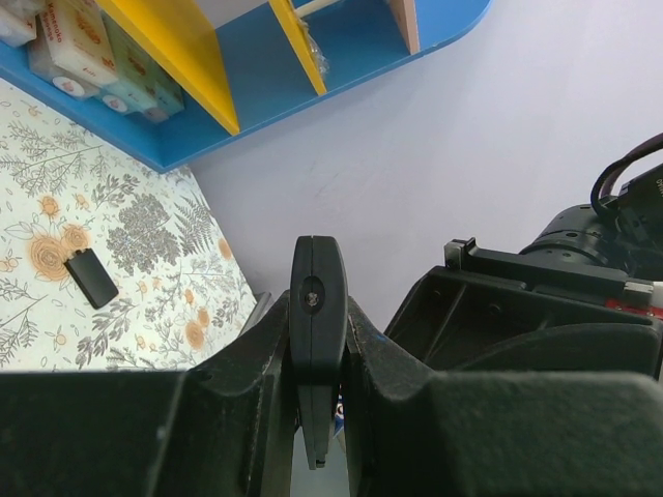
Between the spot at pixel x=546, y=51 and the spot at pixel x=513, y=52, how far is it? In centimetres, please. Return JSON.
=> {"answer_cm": 5.2}
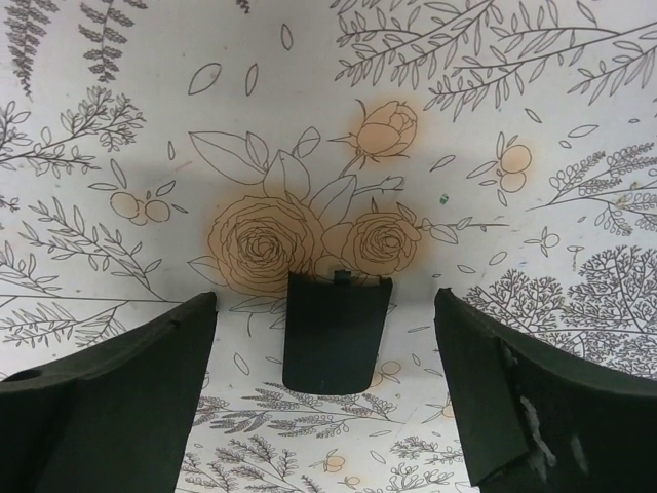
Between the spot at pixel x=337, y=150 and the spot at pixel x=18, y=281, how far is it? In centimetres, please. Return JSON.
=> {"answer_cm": 12.4}
